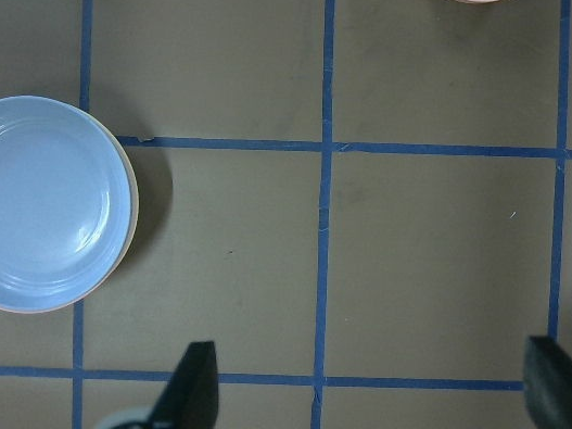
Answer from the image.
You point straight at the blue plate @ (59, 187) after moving 11.2in to the left and 0.0in up.
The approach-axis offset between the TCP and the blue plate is 13.6in.
